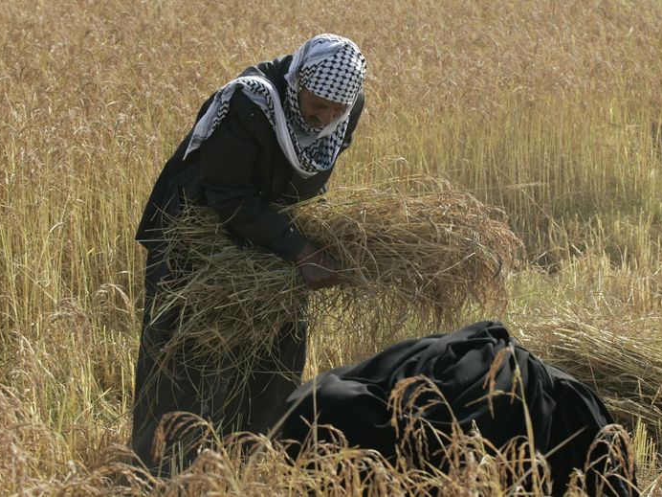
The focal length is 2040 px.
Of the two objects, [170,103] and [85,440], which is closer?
[85,440]

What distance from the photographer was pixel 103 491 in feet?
12.2

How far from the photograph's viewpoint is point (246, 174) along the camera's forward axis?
540 centimetres

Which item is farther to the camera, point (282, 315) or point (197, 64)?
point (197, 64)

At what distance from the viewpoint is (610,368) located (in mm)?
6576

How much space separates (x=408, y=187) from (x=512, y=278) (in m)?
1.85

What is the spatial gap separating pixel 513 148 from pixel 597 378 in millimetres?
4572

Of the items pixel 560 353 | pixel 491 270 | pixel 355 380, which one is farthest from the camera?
pixel 560 353

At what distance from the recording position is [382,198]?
578 centimetres

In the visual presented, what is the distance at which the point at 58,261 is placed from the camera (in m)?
7.47

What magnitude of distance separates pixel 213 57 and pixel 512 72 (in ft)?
6.02

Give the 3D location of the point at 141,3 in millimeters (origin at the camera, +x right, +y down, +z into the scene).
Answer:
(-1539, -1985, 16574)

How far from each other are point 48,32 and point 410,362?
32.2 feet

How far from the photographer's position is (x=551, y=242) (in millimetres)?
9852

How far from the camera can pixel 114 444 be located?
361 cm

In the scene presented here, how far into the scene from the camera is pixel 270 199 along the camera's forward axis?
18.8ft

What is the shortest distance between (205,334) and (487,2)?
519 inches

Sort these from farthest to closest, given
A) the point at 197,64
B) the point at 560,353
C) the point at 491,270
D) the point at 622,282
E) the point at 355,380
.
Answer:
1. the point at 197,64
2. the point at 622,282
3. the point at 560,353
4. the point at 491,270
5. the point at 355,380

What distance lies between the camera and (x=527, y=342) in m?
6.90

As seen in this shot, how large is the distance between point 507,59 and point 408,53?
0.91 m

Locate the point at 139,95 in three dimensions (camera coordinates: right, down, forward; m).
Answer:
(-0.95, -0.76, 10.14)

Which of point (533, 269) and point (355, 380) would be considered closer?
point (355, 380)

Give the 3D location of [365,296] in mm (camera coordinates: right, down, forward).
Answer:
(97, 133, 5664)
